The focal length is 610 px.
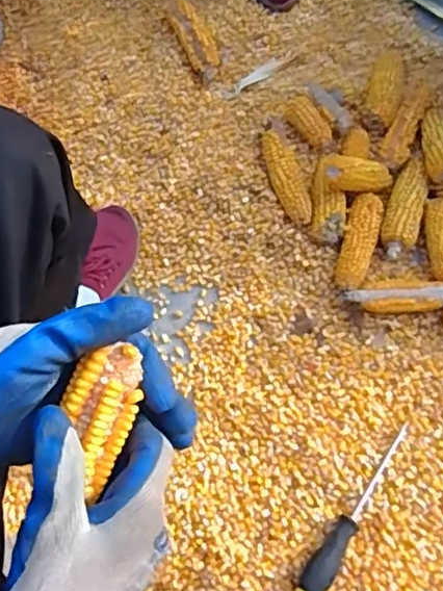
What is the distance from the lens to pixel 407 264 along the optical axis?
0.916m

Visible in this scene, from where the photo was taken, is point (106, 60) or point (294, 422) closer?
point (294, 422)

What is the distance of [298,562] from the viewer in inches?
28.94

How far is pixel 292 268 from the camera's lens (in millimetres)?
888

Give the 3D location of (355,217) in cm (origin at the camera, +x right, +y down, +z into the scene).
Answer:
(19.0, -11.3, 88.5)

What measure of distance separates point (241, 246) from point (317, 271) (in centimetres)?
11.4

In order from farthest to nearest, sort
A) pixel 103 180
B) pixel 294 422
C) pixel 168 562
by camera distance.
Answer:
pixel 103 180 > pixel 294 422 > pixel 168 562

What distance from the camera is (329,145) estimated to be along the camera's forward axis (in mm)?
920

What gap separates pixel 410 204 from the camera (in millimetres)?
889

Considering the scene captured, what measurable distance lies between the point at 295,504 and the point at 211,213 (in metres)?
0.404

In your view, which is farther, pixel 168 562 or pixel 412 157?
pixel 412 157

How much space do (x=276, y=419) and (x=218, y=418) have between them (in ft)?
0.247

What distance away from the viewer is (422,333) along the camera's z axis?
87.8 centimetres

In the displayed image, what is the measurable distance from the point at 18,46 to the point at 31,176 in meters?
0.669

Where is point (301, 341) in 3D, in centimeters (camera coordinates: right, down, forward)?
(10.8, 6.2, 85.7)

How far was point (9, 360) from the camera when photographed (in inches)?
12.42

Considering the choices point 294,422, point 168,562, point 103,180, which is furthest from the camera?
point 103,180

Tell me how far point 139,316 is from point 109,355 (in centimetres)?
3.1

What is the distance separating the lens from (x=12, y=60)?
0.955m

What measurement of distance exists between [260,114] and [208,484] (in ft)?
1.813

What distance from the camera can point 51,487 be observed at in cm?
30.4

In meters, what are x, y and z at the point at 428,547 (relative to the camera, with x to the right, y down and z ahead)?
(0.237, 0.289, 0.748)

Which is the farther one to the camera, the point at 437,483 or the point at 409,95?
the point at 409,95
